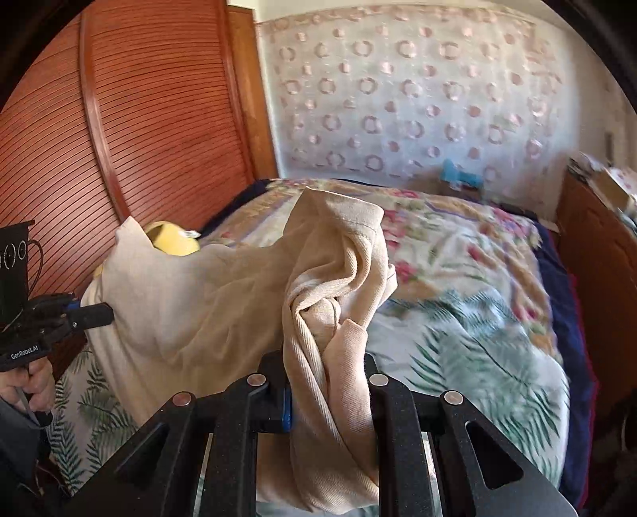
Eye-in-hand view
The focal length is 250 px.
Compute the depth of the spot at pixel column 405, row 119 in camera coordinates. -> 1.431 m
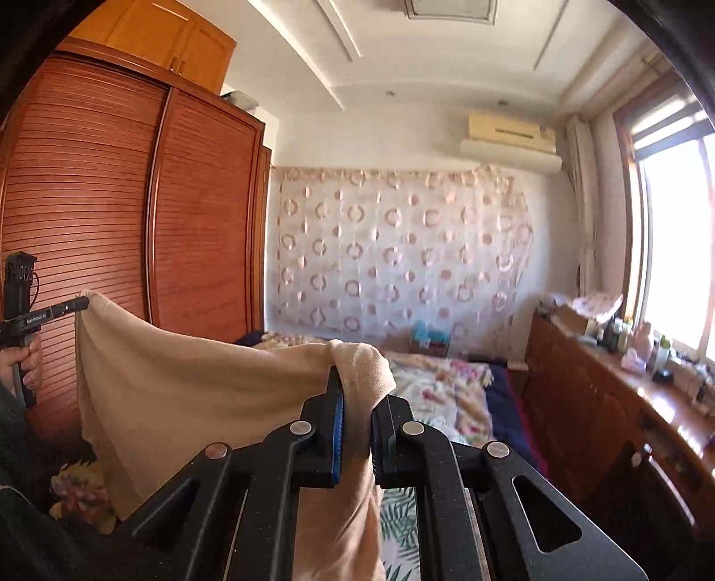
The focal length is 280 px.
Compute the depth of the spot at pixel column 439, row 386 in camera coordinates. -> 1.307 m
